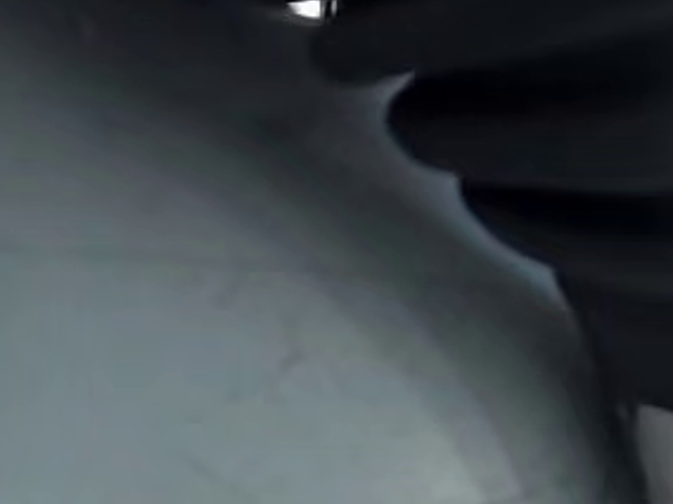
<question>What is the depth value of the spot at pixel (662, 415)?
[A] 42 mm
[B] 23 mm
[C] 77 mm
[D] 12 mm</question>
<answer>C</answer>
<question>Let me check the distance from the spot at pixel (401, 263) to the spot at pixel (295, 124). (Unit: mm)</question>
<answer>18 mm</answer>
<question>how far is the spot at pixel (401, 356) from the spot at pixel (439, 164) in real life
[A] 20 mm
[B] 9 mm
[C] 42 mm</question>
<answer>A</answer>
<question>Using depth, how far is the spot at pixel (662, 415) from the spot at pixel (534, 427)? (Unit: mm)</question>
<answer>13 mm</answer>
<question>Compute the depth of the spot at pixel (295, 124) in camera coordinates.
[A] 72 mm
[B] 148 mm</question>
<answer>A</answer>
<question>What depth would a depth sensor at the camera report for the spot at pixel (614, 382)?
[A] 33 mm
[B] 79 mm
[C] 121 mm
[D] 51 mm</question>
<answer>B</answer>
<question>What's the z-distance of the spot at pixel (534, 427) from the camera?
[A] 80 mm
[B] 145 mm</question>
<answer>A</answer>
